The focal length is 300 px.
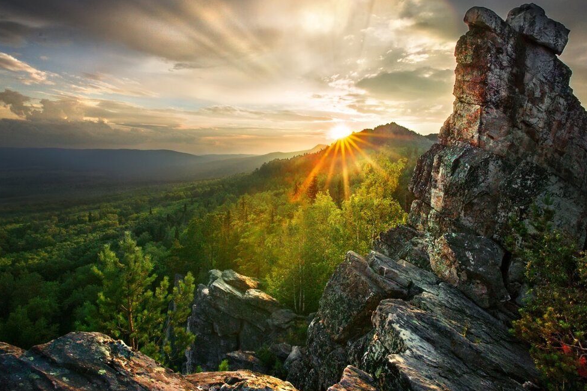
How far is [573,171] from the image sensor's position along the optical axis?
22.6 metres

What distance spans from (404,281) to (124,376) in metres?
16.2

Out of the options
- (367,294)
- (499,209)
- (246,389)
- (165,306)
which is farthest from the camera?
(165,306)

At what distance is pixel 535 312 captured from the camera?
15438 mm

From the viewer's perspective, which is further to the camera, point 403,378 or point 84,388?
point 403,378

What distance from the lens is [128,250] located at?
79.1 ft

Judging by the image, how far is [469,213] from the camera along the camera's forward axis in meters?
23.9

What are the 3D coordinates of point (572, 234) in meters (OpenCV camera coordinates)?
(18.54, 2.62, 19.16)

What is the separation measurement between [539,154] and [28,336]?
78.8m

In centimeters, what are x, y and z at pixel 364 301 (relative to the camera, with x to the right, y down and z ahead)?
(438, 648, 1847)

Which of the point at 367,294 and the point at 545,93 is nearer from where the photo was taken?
the point at 367,294

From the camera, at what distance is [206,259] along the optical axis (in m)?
65.5

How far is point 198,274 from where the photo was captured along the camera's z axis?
2553 inches

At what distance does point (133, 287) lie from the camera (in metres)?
23.6

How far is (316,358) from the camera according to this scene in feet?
64.6

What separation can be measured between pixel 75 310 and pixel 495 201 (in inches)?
3336

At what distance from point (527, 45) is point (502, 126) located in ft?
24.9

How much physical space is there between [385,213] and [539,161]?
1771cm

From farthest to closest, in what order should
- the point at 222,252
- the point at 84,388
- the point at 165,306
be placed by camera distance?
1. the point at 222,252
2. the point at 165,306
3. the point at 84,388

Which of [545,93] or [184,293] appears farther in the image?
[184,293]

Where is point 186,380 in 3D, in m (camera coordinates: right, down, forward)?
(-3.44, 5.98, 10.25)

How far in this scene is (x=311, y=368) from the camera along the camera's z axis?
1990 cm

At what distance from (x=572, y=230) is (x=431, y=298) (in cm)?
1105
